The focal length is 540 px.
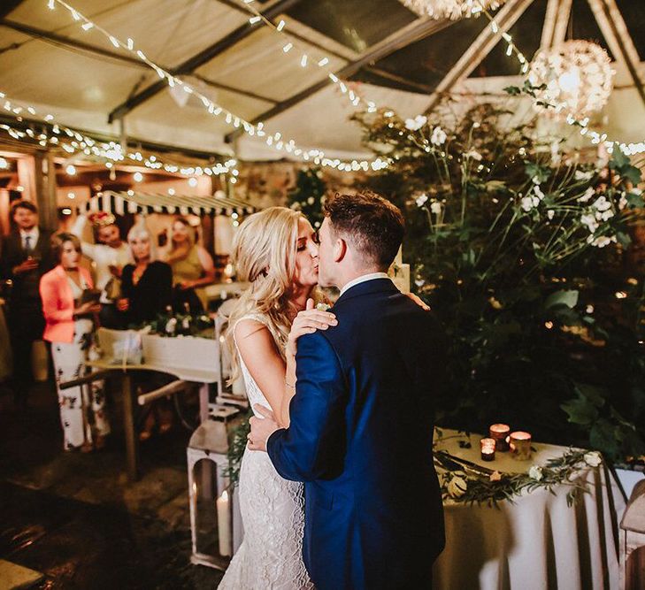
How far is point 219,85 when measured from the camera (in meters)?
6.04

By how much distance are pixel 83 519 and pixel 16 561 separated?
466 mm

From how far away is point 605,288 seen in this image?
3596mm

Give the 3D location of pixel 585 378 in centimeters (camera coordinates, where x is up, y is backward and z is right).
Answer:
(-48, -308, 151)

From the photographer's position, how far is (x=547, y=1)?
209 inches

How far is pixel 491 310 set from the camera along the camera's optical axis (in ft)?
9.64

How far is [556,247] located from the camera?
10.7 ft

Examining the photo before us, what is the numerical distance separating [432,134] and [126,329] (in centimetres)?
314

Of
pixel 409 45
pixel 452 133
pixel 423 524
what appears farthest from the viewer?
pixel 409 45

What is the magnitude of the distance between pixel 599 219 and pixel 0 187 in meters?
6.09

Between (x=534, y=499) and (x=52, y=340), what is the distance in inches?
147

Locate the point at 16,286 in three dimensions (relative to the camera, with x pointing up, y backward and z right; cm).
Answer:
(9, -564, -323)

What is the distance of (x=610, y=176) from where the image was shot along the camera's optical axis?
10.7 ft

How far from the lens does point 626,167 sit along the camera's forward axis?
2.33m

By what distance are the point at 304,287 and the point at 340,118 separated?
5.74 m

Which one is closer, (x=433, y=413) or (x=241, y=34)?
(x=433, y=413)

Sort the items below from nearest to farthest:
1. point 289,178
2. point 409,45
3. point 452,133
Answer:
point 452,133 < point 409,45 < point 289,178

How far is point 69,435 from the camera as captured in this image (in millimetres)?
4316

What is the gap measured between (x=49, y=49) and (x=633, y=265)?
197 inches

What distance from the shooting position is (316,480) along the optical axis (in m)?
1.36

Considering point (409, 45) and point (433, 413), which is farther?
point (409, 45)

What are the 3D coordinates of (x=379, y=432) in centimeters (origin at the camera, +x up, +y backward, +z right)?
(-32, -125, 13)

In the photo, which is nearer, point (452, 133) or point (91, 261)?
point (452, 133)
